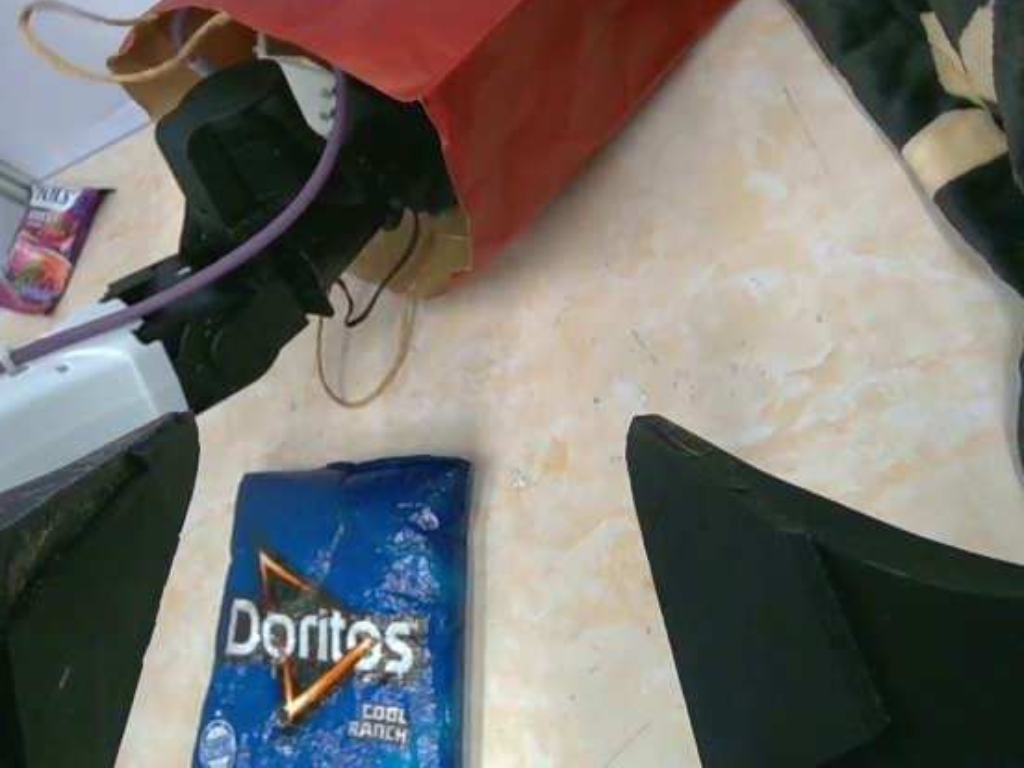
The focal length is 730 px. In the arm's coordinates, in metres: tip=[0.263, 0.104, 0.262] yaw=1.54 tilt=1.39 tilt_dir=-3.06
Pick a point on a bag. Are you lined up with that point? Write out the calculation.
Bag: at (527, 6)
Where the gripper would land if lowered vertically: (708, 582)
Gap right in the image ≈ 0.004 m
Gap up in the image ≈ 0.207 m
Image right, in the arm's axes = (cos(yaw), sin(yaw)) = (cos(1.54), sin(1.54)) = (0.031, 1.000)
Image up, in the arm's axes = (-sin(yaw), cos(yaw)) = (-1.000, 0.031)
Move = gap right * image right + gap up * image up = 0.004 * (0.031, 1.000) + 0.207 * (-1.000, 0.031) = (-0.207, 0.010) m
New position = tip + move = (0.263, 0.104) + (-0.207, 0.010) = (0.056, 0.114) m
Distance to move = sqrt((-0.207)^2 + 0.010^2) = 0.207 m
Lined up (within 0.02 m)? 0.207 >= 0.02, so no
